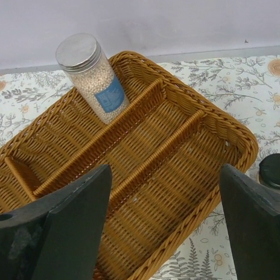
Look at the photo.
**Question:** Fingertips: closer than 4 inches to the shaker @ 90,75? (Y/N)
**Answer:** N

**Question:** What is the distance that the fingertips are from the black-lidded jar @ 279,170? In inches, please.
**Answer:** roughly 6.9 inches

